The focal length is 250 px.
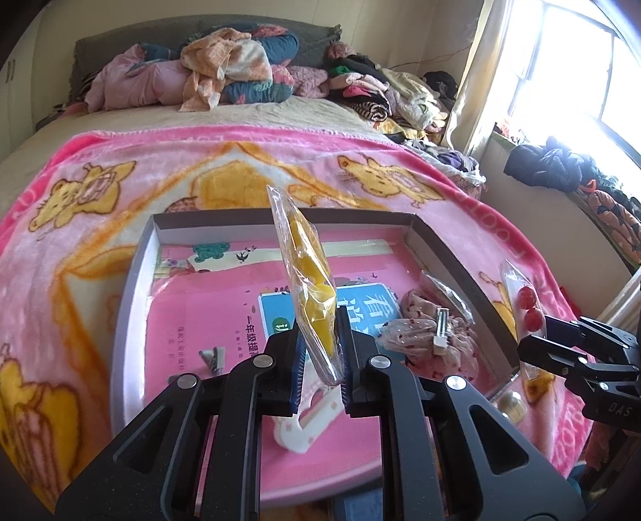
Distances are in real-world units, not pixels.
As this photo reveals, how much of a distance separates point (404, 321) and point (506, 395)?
0.396ft

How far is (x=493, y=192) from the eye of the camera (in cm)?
137.9

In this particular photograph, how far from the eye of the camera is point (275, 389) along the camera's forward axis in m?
0.065

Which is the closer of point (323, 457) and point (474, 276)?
point (323, 457)

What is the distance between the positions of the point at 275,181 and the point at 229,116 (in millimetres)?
520

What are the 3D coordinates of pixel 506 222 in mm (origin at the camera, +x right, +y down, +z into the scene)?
(389, -68, 403)

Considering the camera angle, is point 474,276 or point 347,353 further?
point 474,276

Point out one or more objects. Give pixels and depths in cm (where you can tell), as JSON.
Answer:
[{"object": "pink scrunchie", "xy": [425, 333], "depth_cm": 17.3}, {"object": "small metal clip", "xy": [212, 355]}, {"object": "shallow cardboard box", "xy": [132, 281], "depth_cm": 14.0}]

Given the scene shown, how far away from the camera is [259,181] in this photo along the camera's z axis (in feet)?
1.140

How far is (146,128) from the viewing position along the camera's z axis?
514 millimetres

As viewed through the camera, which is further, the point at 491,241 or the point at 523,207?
the point at 523,207

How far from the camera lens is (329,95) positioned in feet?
4.629

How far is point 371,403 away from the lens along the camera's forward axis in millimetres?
62

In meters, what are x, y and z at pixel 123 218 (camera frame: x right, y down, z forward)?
(-0.239, -0.044, 0.227)

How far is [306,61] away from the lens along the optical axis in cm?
141.8

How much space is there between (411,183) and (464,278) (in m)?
0.314

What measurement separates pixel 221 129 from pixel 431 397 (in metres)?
0.588

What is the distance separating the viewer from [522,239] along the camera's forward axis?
37.5cm
